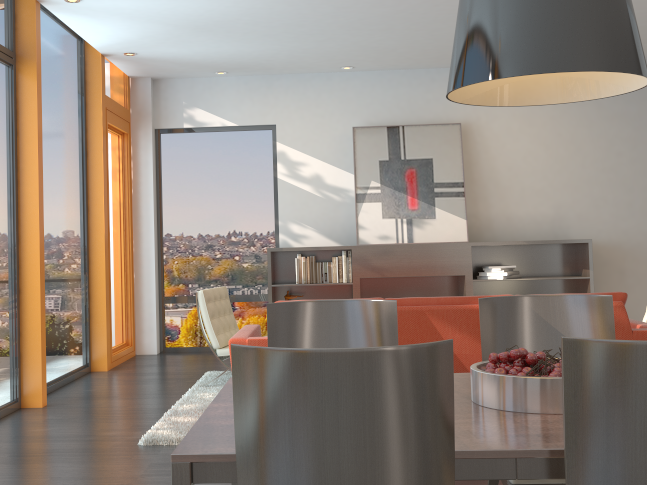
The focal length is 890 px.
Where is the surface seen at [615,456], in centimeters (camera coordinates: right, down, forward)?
(59, 43, 184)

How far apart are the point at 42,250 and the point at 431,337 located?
10.6ft

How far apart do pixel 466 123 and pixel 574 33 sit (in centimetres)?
784

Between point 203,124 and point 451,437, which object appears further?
point 203,124

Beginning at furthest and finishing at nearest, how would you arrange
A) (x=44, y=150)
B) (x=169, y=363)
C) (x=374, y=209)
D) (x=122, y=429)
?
(x=374, y=209)
(x=169, y=363)
(x=44, y=150)
(x=122, y=429)

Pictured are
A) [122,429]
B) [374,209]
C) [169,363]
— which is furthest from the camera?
[374,209]

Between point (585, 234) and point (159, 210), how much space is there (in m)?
4.82

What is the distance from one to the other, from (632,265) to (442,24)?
3805 mm

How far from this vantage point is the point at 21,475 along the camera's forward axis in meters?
4.67

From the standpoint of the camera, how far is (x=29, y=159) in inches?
264

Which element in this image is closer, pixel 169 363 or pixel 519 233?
pixel 169 363

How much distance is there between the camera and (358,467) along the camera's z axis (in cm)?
180

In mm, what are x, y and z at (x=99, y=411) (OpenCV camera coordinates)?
(-1648, 1242, 6496)

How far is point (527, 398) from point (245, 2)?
5.34m

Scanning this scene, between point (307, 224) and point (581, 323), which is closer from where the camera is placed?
point (581, 323)

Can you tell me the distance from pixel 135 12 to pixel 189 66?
2.24 meters

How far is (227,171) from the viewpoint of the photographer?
10173 mm

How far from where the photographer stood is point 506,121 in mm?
10068

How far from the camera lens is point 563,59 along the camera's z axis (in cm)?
232

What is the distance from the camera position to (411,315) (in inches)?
206

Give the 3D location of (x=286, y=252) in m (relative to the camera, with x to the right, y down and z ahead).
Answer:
(-0.42, 0.11, 9.94)

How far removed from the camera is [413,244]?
939 cm

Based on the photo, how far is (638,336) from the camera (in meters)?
5.24
